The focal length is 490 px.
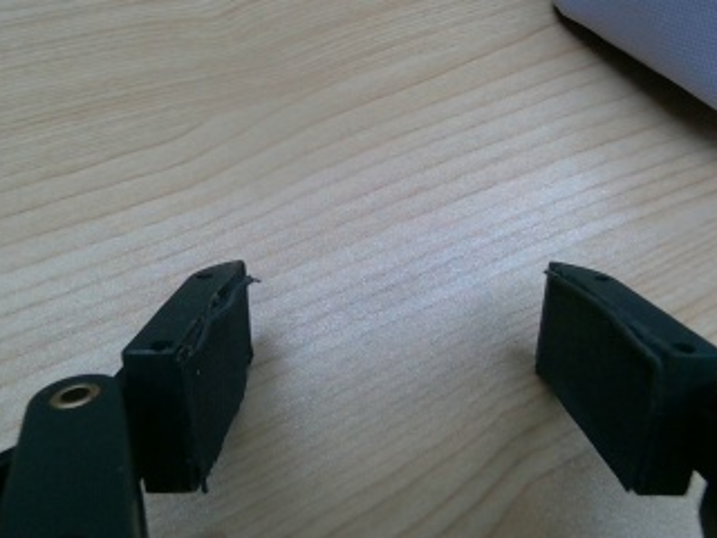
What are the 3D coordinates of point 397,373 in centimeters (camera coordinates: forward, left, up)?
(10.7, -0.9, -2.3)

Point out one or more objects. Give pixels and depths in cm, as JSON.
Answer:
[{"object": "case", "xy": [700, 57], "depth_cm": 13.5}]

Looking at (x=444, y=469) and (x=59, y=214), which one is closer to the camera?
(x=444, y=469)

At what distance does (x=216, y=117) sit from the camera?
0.143 metres

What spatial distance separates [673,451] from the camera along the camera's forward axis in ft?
0.212

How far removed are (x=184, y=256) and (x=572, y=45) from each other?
14.1 cm

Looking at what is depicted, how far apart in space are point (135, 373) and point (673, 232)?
13.0cm

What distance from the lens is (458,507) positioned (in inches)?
3.73

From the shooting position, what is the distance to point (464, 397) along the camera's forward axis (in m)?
0.105

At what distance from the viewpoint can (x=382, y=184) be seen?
132 mm

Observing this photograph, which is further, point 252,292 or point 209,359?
point 252,292

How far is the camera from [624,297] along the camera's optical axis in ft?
0.249

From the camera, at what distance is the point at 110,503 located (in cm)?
4.8

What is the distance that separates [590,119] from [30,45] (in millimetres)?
180

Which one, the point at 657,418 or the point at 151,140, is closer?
the point at 657,418

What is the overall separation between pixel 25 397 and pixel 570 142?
0.152 meters

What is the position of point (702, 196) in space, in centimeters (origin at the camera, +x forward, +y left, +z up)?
(13.3, -9.3, 2.0)

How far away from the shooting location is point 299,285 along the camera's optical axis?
0.117m
